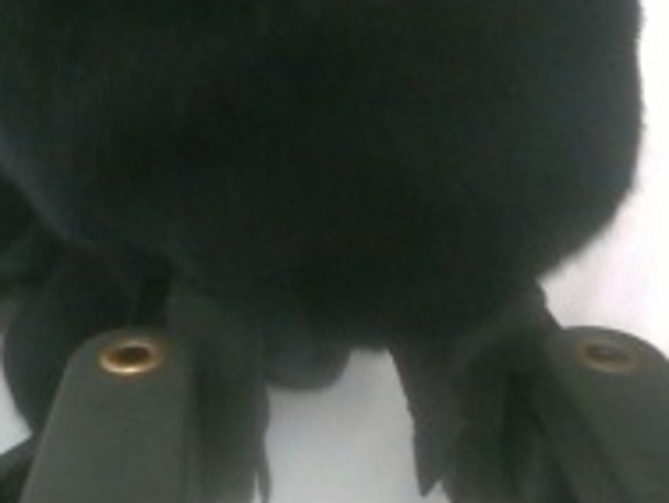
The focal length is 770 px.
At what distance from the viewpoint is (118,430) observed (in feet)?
0.203

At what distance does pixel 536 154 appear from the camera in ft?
0.224

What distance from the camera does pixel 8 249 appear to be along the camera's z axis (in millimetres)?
151

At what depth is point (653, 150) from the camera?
260mm

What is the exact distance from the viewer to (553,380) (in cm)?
7.3

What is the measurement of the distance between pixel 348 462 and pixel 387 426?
0.013 m

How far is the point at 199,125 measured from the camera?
0.255 ft

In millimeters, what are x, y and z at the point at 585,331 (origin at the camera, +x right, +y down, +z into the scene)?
(25, 8, 80)

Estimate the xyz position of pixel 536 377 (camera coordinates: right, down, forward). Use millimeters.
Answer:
(19, 12, 76)

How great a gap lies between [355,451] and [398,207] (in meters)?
0.126

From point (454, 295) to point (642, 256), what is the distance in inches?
6.91

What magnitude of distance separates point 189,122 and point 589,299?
0.170 metres

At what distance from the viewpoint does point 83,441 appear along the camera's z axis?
0.199ft

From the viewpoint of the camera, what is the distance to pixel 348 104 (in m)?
0.070

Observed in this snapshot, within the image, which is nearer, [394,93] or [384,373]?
[394,93]

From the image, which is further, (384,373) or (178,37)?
(384,373)

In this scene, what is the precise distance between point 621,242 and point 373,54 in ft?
0.590

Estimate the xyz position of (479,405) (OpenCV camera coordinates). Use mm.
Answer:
(14, 15, 80)

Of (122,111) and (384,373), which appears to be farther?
(384,373)

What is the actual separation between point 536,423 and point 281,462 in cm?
11.4

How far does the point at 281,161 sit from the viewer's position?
72 mm
